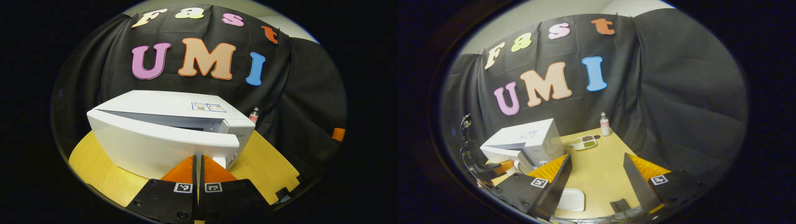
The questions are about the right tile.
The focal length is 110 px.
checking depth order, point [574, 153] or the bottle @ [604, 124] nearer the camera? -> Point [574, 153]
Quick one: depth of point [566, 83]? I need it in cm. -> 69.7 cm
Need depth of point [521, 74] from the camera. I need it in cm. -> 57.9 cm
